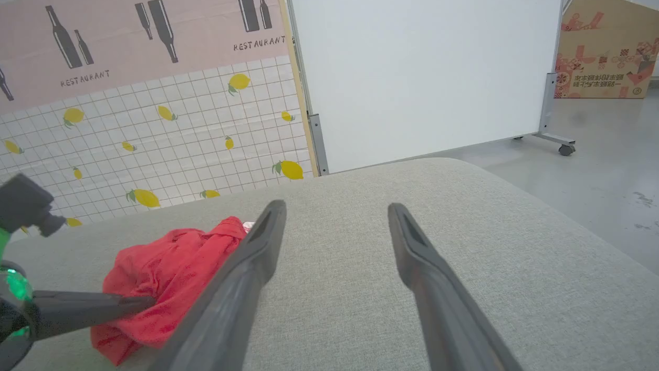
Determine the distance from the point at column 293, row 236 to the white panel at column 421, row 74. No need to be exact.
98 cm
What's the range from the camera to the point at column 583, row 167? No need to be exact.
108 cm
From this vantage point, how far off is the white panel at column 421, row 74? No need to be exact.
106 cm
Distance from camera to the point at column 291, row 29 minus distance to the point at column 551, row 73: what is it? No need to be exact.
-29 cm
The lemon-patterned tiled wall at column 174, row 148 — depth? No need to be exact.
94 cm
